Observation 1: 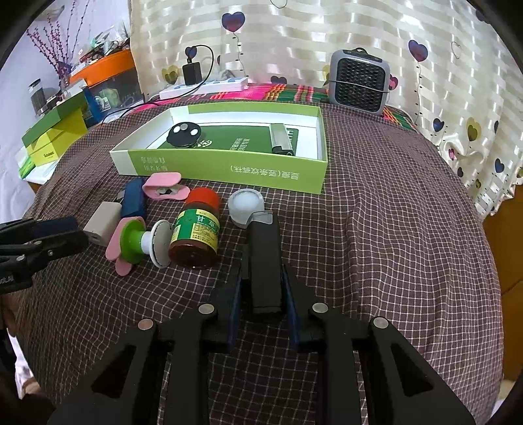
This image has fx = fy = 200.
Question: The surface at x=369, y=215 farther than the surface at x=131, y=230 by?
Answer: 30 mm

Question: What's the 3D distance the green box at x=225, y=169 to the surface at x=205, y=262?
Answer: 87 mm

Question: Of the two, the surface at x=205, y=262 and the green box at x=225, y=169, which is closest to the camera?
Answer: the surface at x=205, y=262

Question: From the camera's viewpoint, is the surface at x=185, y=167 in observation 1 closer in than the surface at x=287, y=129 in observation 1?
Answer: yes

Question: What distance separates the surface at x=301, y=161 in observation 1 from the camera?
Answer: 151 mm

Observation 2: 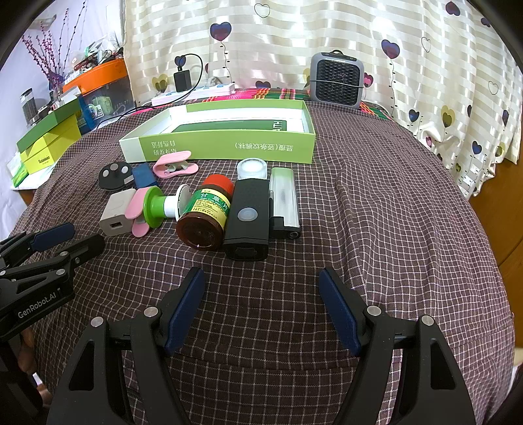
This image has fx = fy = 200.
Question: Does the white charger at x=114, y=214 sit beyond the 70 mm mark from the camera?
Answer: yes

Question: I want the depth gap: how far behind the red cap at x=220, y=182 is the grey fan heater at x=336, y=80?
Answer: 179 mm

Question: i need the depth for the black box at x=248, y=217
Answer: 126 mm

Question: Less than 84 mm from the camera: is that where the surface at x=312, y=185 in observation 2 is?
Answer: no

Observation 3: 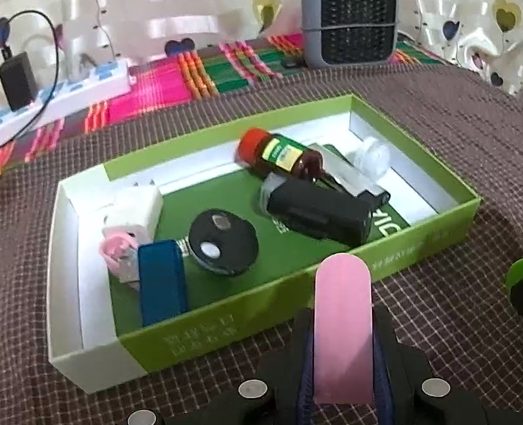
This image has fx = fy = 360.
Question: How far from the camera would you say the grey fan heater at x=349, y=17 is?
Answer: 357 mm

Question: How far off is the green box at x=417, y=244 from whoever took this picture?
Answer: 181 mm

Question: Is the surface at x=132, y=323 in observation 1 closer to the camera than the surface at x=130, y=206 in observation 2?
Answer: yes

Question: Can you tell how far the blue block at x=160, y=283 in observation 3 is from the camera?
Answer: 171 mm

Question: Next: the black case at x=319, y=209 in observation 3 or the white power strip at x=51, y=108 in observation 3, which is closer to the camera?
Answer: the black case

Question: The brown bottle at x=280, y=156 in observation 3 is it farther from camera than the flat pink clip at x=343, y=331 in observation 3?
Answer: yes

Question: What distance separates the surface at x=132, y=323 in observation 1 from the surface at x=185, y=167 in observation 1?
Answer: 143 mm

